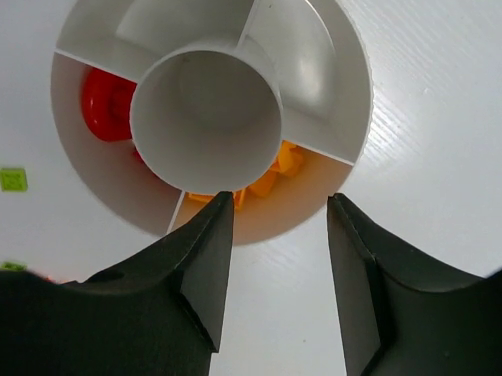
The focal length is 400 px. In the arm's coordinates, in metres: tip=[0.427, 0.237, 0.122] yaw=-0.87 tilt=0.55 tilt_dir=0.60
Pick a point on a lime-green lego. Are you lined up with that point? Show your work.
Lime-green lego: pixel (12, 176)
Spot straight below the gripper: (268, 113)
Gap right in the image ~ -0.184 m
Gap up in the image ~ -0.043 m
Image right, in the arm's axes = (cos(yaw), sin(yaw)) = (cos(-0.87), sin(-0.87)) = (0.645, -0.764)
Image up, in the arm's axes = (-sin(yaw), cos(yaw)) = (0.764, 0.645)
Move = gap right * image right + gap up * image up = -0.184 * (0.645, -0.764) + (-0.043) * (0.764, 0.645) = (-0.152, 0.113) m
New position = tip + move = (0.427, 0.237) + (-0.152, 0.113) = (0.275, 0.350) m
Length of the move = sqrt((-0.152)**2 + 0.113**2) = 0.189 m
Lined up (within 0.02 m)? 0.189 >= 0.02, so no
